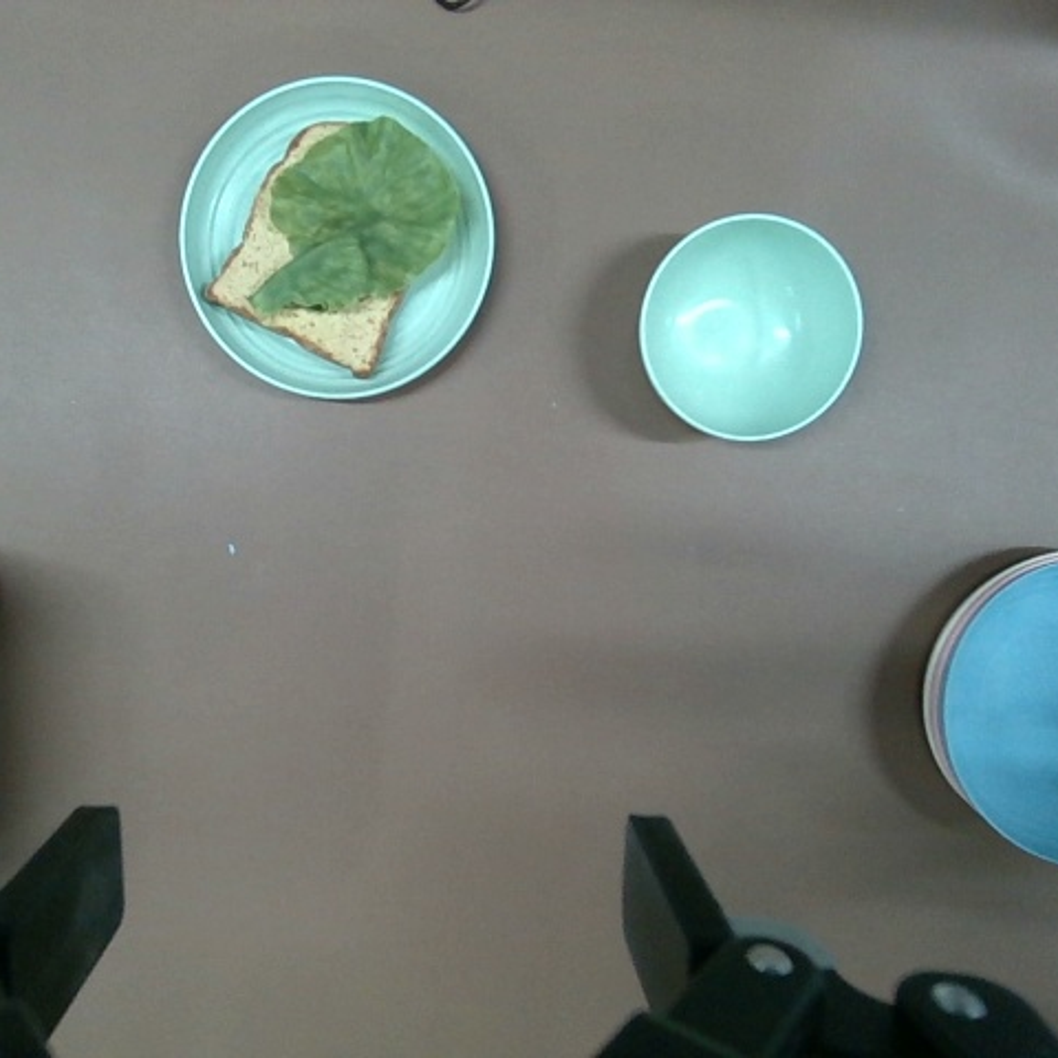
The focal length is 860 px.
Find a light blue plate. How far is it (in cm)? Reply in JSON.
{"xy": [433, 320], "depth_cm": 55.8}
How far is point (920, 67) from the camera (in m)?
0.550
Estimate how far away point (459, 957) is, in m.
0.606
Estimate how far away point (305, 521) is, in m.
0.580
